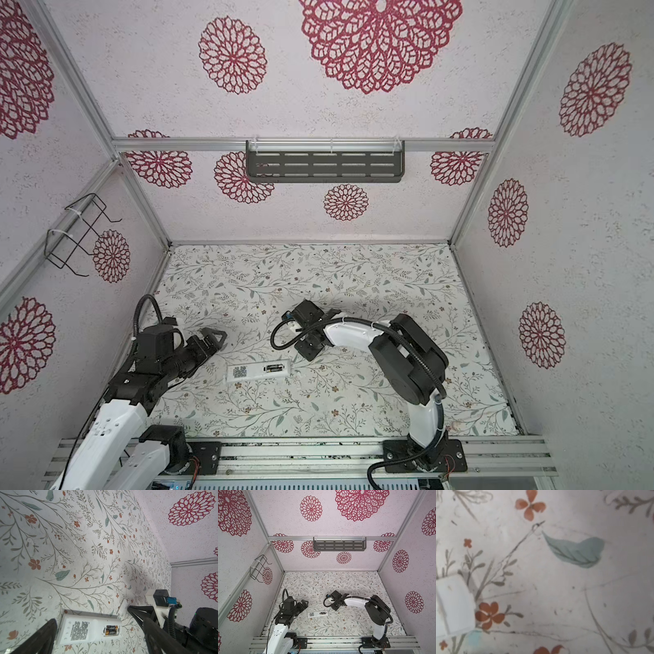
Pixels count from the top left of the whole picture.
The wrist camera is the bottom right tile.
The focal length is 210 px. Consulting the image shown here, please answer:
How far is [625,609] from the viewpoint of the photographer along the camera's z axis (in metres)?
0.114

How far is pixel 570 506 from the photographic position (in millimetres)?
99

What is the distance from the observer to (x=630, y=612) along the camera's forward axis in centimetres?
11.5

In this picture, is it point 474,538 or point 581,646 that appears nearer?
point 474,538

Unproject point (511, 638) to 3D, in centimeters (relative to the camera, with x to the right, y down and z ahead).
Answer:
(-1.6, 2.9, 9.8)

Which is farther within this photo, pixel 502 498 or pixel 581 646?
pixel 581 646

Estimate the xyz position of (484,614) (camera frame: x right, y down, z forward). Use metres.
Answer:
(-0.027, 0.018, 0.093)

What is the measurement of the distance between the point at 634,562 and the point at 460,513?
81 mm

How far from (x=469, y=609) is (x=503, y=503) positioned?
0.047 metres

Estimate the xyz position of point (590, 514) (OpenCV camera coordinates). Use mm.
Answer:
(18, -24, 102)

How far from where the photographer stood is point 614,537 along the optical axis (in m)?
0.107

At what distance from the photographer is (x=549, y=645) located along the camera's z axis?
10.5cm

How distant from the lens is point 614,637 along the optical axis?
11.4 centimetres

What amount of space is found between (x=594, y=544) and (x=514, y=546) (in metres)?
0.036

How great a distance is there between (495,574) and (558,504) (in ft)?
0.131

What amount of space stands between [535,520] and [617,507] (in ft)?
0.120

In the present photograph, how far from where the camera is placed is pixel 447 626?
8.8cm

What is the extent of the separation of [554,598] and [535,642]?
0.021 meters

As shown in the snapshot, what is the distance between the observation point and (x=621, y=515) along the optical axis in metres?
0.107

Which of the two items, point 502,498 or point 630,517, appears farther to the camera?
point 630,517

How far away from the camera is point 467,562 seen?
0.087 metres
